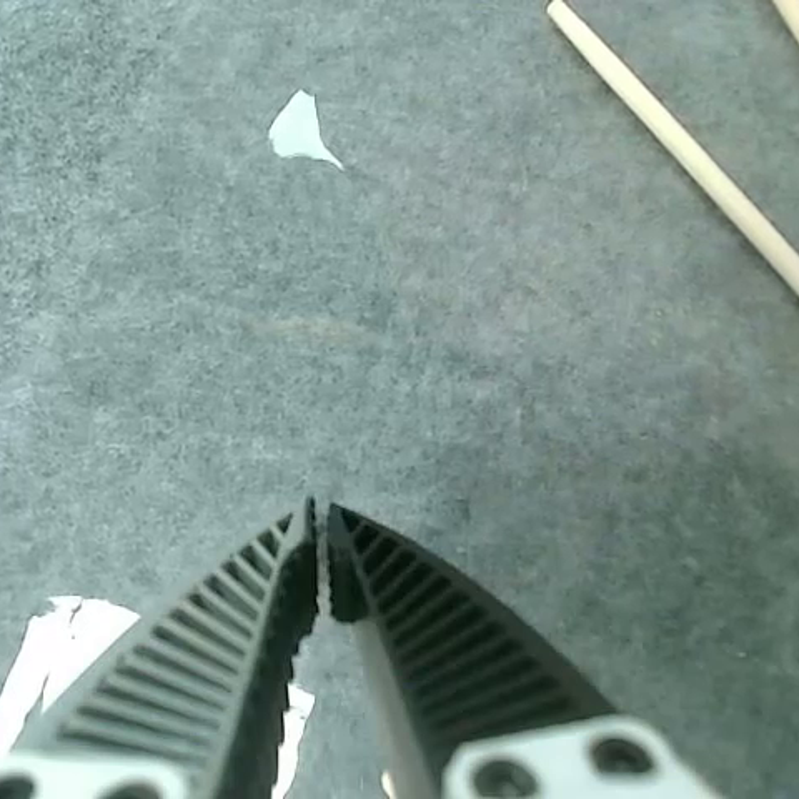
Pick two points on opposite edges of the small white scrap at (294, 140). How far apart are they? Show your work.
Physical size ≈ 1.3 cm
Edges: (273, 150), (319, 130)
Size in pixels = √((319 − 273)² + (150 − 130)²) = 50 px
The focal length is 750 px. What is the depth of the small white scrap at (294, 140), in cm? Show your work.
Depth = focal length × physical size / size in pixels = 750 × 1.3 / 50 = 19.5 cm
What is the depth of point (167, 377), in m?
0.19
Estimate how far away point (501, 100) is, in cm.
20.0
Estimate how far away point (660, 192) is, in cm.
19.3
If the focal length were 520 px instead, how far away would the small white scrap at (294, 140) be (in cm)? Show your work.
Depth = focal length × physical size / size in pixels = 520 × 1.3 / 50 = 13.5 cm
